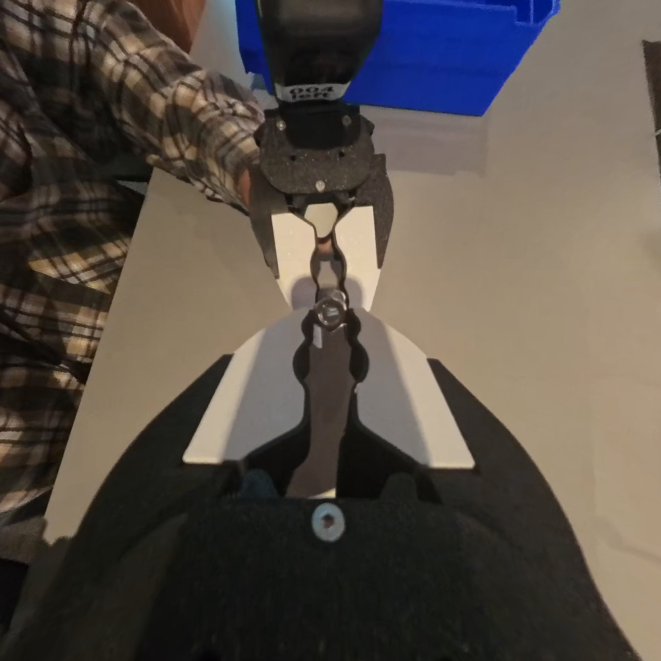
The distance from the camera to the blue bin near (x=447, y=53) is 10.6 in.
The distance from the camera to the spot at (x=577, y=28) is 14.2 in.
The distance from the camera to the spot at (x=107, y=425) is 10.5 in.
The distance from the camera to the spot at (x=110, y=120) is 11.6 in.
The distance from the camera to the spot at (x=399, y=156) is 12.8 in.
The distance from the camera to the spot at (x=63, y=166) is 10.5 in.
